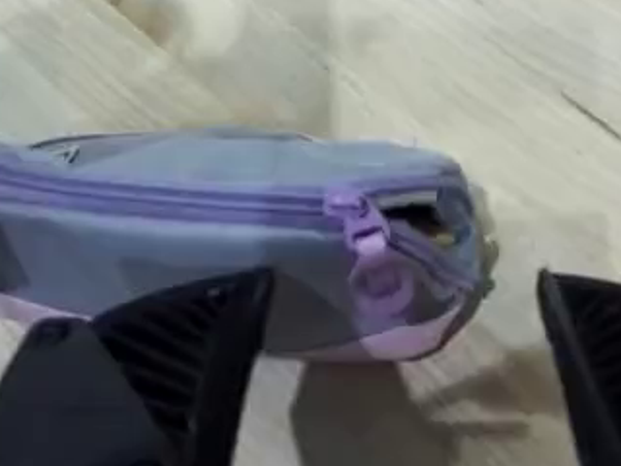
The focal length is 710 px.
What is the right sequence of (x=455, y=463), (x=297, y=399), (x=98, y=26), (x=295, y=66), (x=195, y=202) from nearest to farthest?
(x=195, y=202)
(x=455, y=463)
(x=297, y=399)
(x=295, y=66)
(x=98, y=26)

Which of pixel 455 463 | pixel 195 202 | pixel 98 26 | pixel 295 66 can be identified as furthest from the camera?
pixel 98 26

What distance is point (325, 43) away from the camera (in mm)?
312

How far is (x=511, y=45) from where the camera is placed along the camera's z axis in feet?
0.939

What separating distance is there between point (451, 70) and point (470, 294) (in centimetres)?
9.5

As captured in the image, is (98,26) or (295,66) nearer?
(295,66)

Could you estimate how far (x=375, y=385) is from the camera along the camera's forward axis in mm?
280

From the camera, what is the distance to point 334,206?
20.9 centimetres

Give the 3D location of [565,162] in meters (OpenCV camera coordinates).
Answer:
(0.101, -0.028, 0.271)

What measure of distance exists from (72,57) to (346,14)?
13.4 cm

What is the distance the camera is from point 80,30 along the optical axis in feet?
1.160

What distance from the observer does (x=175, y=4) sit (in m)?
0.340

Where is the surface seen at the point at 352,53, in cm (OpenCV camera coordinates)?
(1.8, -7.8, 30.8)

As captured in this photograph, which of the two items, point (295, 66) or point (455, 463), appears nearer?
point (455, 463)

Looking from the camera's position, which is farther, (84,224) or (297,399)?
(297,399)

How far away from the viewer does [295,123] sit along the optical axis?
1.018 feet

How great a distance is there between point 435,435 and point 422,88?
14.1cm

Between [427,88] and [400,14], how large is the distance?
0.120ft

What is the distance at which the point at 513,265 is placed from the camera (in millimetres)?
271

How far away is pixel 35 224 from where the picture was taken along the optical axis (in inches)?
9.19

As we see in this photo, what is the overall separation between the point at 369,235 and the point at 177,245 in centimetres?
6.2

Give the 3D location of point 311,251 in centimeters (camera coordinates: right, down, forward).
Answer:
(0.1, 0.5, 21.4)

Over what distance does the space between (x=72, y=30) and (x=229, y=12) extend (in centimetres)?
8.0
